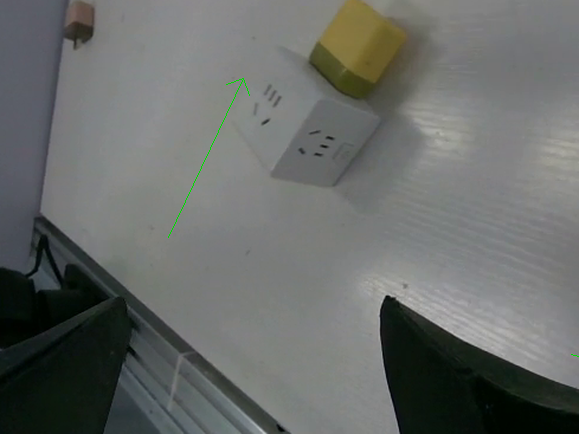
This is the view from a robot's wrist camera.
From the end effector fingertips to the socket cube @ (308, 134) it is 15 centimetres.
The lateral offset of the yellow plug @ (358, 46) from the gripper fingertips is 5 centimetres right.
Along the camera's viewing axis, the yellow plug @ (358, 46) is 26 centimetres out.
